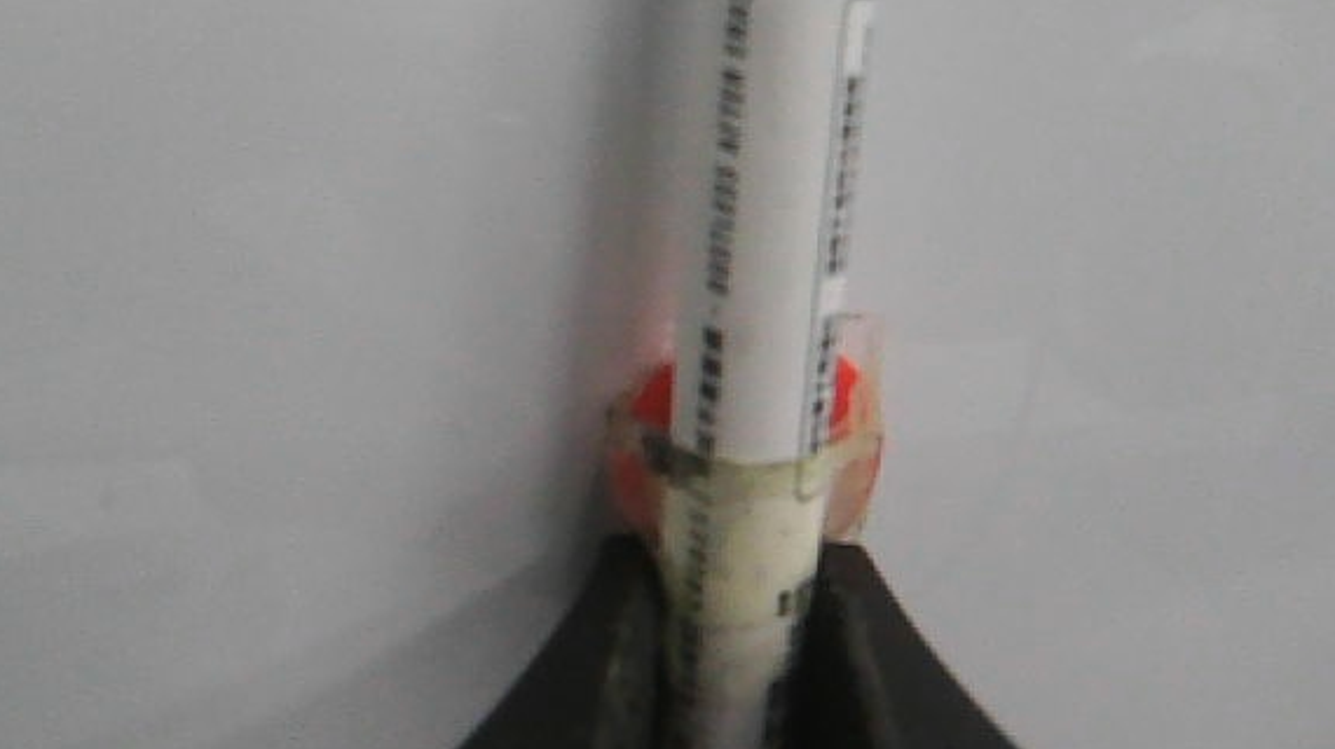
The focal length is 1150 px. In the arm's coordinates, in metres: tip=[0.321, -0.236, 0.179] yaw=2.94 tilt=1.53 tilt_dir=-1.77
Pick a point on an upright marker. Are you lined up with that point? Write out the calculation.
Upright marker: at (771, 209)
Spot straight below the gripper: (732, 627)
Offset right in the picture ~ -0.001 m
Offset up in the picture ~ -0.009 m (measured in the arm's xy plane; from this camera angle, the point appears above the landing spot)
Picture right, in the arm's axes = (cos(yaw), sin(yaw)) = (cos(2.94), sin(2.94)) = (-0.980, 0.200)
Picture up, in the arm's axes = (-sin(yaw), cos(yaw)) = (-0.200, -0.980)
Move = offset right * picture right + offset up * picture up = -0.001 * (-0.980, 0.200) + (-0.009) * (-0.200, -0.980) = (0.003, 0.009) m
New position = tip + move = (0.321, -0.236) + (0.003, 0.009) = (0.324, -0.227) m
Distance to move = sqrt(0.003**2 + 0.009**2) = 0.009 m
Lined up (within 0.02 m)? 0.009 < 0.02, so yes
